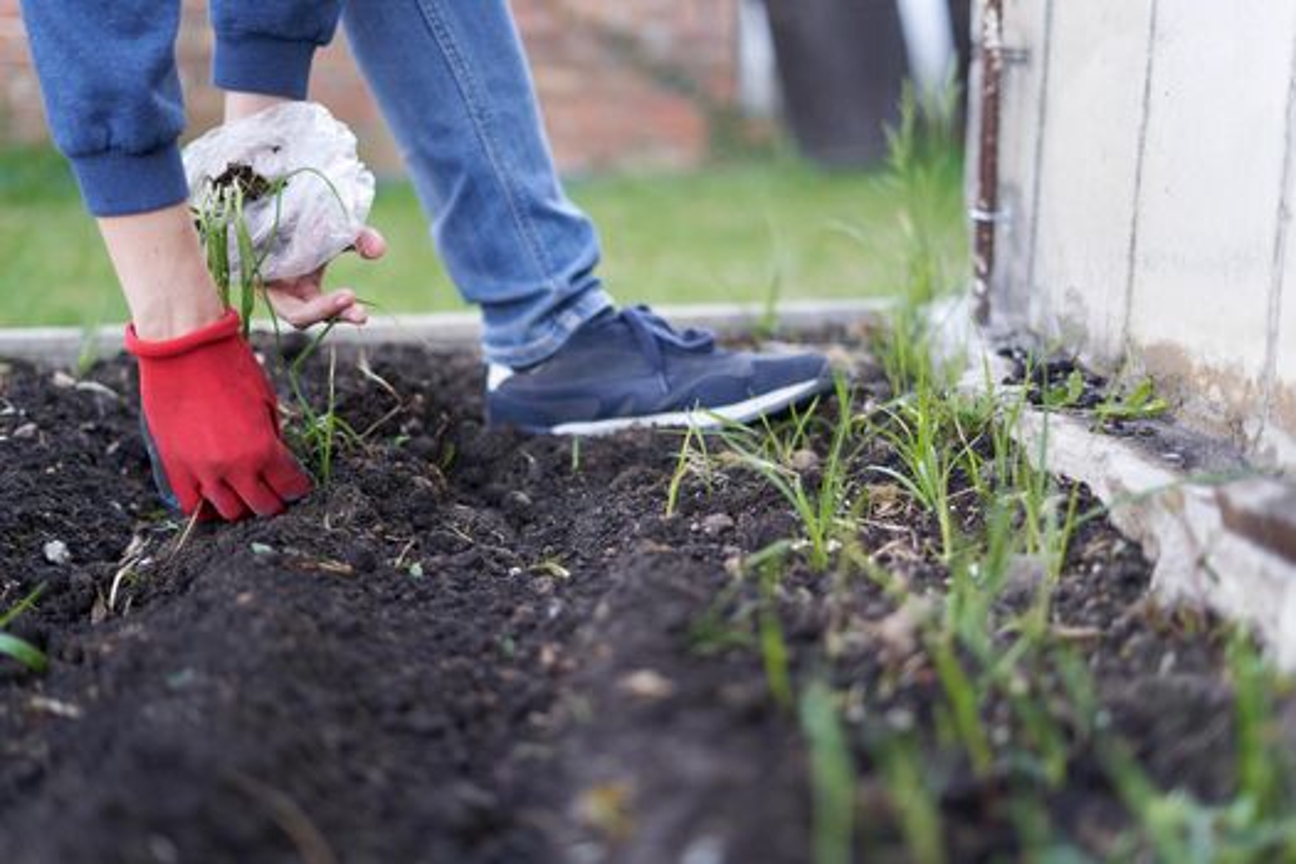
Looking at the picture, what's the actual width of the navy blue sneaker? It's about 0.3 ft across.
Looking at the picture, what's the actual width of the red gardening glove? It's about 0.3 ft across.
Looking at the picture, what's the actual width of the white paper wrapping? It's about 0.4 ft across.
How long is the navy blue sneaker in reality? Best guess, 1.0 ft.
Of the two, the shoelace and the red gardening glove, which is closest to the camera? The nearer one is the red gardening glove.
